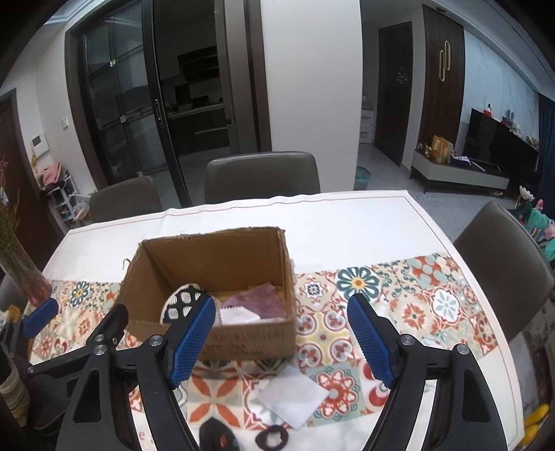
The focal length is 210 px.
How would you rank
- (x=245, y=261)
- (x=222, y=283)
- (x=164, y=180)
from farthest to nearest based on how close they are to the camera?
(x=164, y=180) > (x=222, y=283) > (x=245, y=261)

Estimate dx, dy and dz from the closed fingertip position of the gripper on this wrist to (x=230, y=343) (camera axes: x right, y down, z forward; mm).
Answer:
(-61, 89, 103)

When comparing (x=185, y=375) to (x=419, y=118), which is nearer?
(x=185, y=375)

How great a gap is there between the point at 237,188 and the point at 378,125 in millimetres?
3309

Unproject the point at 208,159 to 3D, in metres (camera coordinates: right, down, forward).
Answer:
(-1.077, -1.193, 2.919)

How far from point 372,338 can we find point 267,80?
1365mm

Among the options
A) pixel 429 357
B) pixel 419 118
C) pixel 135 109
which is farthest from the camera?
pixel 419 118

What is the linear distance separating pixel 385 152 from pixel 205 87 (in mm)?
3122

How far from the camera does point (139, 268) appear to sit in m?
0.285

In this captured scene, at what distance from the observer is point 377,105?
108.28 inches

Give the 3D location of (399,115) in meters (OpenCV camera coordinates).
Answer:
(1.627, -1.702, 2.239)

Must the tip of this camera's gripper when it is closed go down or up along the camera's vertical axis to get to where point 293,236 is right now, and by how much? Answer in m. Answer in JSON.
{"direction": "up", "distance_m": 0.042}

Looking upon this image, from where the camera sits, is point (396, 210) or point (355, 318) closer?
point (355, 318)

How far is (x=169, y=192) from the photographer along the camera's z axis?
1642mm

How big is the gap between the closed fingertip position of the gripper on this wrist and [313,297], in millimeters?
280

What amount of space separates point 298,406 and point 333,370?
0.080 m

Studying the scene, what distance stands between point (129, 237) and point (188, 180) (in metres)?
2.120

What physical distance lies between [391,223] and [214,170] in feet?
1.863

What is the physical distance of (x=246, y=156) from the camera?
65.8cm

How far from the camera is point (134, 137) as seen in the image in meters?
1.252

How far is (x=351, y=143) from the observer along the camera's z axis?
51.88 inches

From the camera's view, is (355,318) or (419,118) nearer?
(355,318)

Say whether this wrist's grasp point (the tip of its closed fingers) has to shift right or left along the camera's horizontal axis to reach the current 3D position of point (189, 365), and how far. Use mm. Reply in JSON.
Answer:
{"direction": "left", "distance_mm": 43}

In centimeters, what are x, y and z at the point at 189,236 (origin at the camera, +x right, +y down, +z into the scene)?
(-13.8, -0.4, 30.6)

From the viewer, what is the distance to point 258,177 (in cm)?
66.6

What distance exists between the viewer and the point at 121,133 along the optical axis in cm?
119.6

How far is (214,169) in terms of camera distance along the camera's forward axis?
0.655 m
